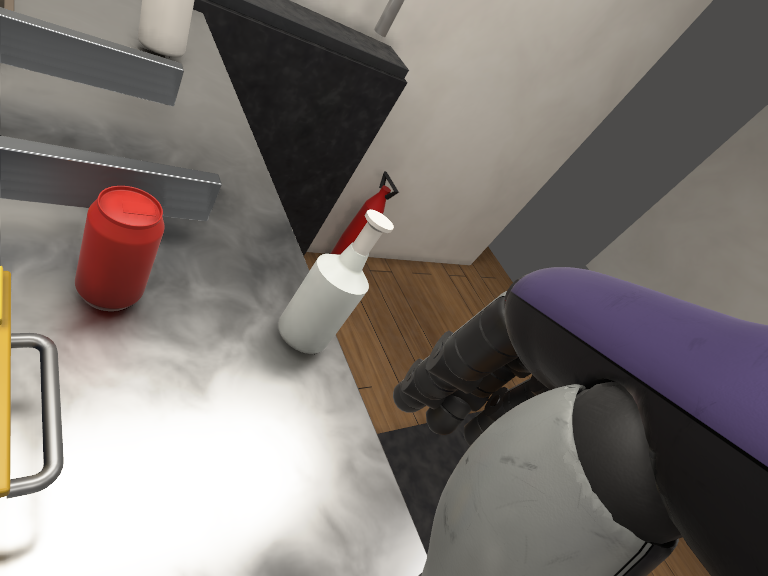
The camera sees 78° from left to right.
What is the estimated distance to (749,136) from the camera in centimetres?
284.2

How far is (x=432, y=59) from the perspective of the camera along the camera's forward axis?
1.501m

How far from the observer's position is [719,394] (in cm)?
9.4

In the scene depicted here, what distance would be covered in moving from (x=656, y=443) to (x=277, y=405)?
397 mm

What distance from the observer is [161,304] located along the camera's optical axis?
0.464m

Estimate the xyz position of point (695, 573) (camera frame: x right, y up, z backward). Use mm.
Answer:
(1268, -1162, -1943)

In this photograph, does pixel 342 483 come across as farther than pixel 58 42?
No

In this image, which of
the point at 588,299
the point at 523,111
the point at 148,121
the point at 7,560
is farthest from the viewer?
the point at 523,111

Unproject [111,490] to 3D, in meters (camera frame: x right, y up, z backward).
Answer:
(-0.195, -0.145, -0.342)

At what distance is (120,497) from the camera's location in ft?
1.123

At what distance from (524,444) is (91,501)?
33.6 centimetres

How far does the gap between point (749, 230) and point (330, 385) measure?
10.658 ft

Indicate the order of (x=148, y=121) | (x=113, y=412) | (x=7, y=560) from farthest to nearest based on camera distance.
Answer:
(x=148, y=121) → (x=113, y=412) → (x=7, y=560)

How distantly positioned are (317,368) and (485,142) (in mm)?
1619

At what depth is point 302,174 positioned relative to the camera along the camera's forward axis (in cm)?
147.4

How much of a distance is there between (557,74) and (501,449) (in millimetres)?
1942

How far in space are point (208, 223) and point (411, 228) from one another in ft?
5.390

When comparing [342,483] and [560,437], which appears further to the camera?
[342,483]

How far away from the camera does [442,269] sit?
8.147 ft

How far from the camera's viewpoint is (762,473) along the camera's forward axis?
0.080 meters

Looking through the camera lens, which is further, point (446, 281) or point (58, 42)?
point (446, 281)

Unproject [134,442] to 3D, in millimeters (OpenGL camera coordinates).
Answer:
(-194, -120, -371)

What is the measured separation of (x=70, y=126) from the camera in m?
0.558
